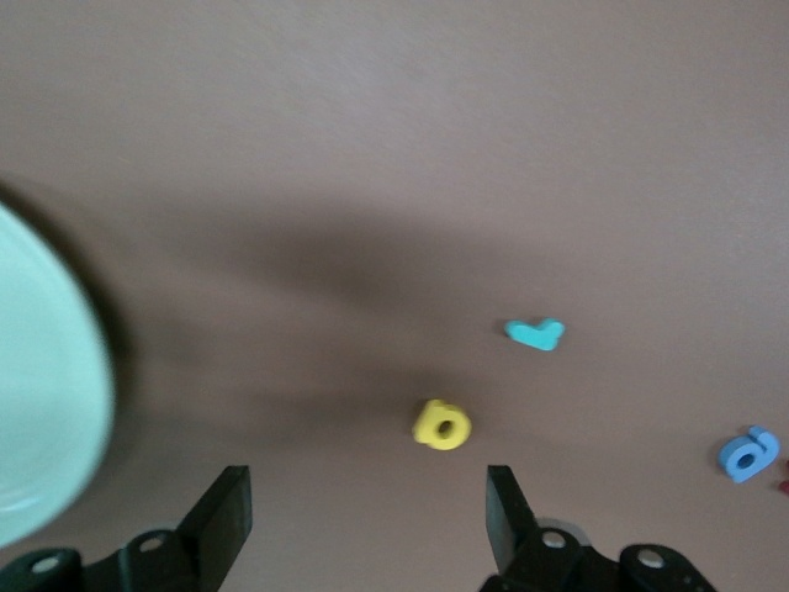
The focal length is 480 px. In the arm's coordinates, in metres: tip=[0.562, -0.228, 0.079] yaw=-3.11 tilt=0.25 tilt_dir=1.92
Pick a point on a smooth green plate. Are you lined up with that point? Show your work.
Smooth green plate: at (43, 395)
Where the gripper would land: (364, 368)
Error right in the image ≈ -0.155 m
Error up in the image ≈ -0.001 m
Image right, in the arm's axes = (cos(yaw), sin(yaw)) = (cos(-3.11), sin(-3.11)) = (-1.000, -0.032)
Image up, in the arm's axes = (-sin(yaw), cos(yaw)) = (0.032, -1.000)
Move = error right * image right + error up * image up = -0.155 * (-1.000, -0.032) + (-0.001) * (0.032, -1.000) = (0.155, 0.006) m
Goal = tip + move = (0.562, -0.228) + (0.155, 0.006) = (0.717, -0.222) m
Distance to move = sqrt(0.155^2 + 0.006^2) = 0.155 m
Lined up (within 0.02 m)? 0.155 >= 0.02, so no
